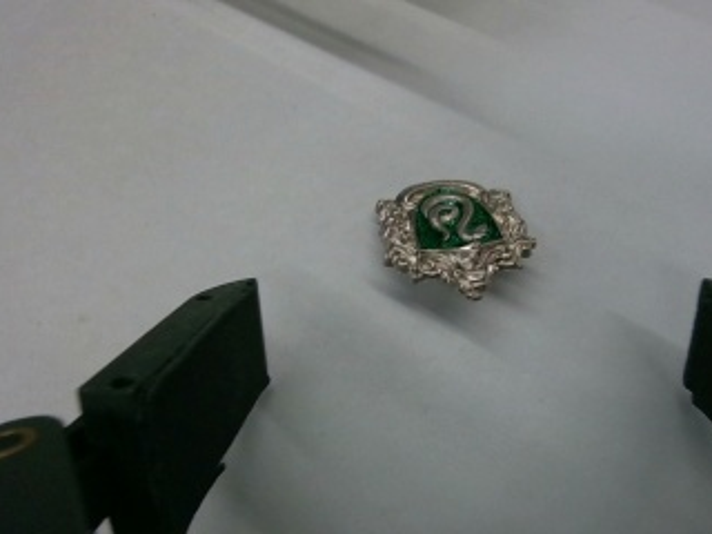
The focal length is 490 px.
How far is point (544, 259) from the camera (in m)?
0.12
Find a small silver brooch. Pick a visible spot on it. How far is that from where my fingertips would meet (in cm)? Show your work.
Where the fingertips would meet: at (469, 294), depth ~ 11.2 cm
Small silver brooch: at (452, 232), depth ~ 10.7 cm
Forward = object depth - fingertip depth = 10.7 - 11.2 = -0.5 cm
Right of the fingertips ~ -0.4 cm
Down from the fingertips ~ -1.4 cm
Straight-line distance = sqrt(forward**2 + right**2 + down**2) = sqrt((-0.5)**2 + (-0.4)**2 + (-1.4)**2) = 1.5 cm
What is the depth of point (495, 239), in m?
0.11
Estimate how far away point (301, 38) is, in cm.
14.8
